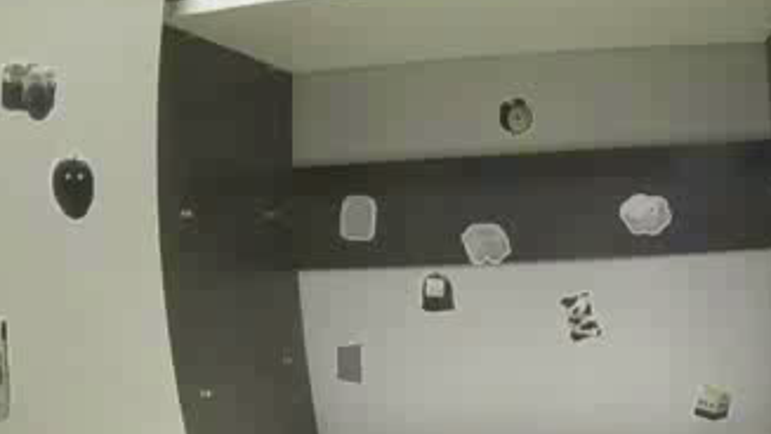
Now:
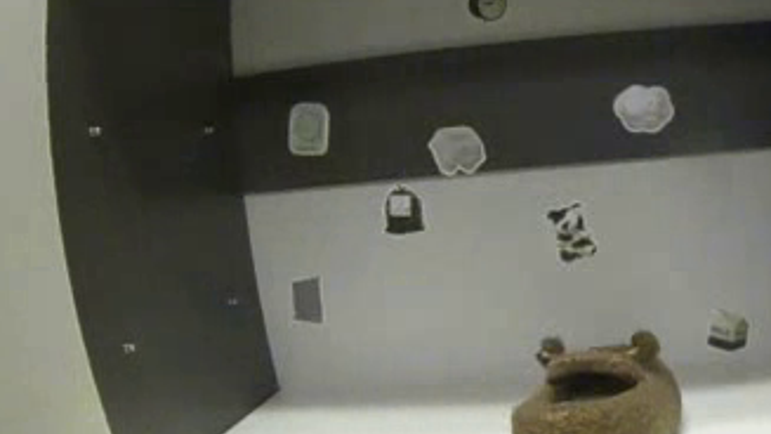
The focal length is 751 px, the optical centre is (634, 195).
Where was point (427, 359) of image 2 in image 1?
[450, 417]
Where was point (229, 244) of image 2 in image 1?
[284, 312]
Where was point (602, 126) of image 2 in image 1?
[610, 227]
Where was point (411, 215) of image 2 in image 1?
[443, 296]
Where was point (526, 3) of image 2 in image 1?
[548, 119]
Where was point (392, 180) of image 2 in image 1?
[429, 265]
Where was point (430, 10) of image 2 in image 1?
[466, 121]
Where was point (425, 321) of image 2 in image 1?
[451, 385]
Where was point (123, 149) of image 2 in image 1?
[208, 230]
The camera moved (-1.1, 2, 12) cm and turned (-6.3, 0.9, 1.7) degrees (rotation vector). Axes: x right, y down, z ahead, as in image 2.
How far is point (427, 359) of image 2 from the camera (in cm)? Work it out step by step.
Match in image 1: (450, 417)
Lens distortion: too large to triangulate
Depth by eye ≈ 67.0 cm
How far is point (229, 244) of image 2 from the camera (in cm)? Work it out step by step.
Match in image 1: (284, 312)
Lens distortion: too large to triangulate
Depth by eye ≈ 60.6 cm
